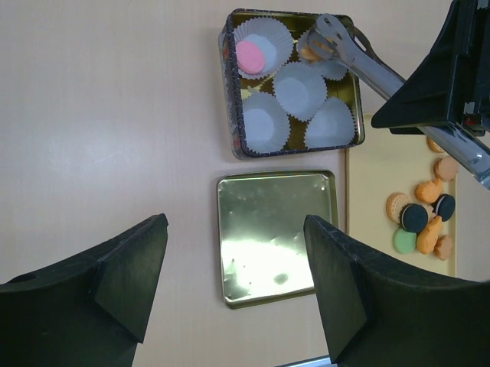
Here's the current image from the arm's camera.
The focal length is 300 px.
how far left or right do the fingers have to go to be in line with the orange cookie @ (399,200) right 9.6 inches
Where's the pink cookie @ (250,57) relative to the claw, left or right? right
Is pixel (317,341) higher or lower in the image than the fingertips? lower
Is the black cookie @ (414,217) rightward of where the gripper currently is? yes
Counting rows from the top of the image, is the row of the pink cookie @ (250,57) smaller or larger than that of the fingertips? smaller
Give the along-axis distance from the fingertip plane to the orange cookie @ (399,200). 7.7 inches
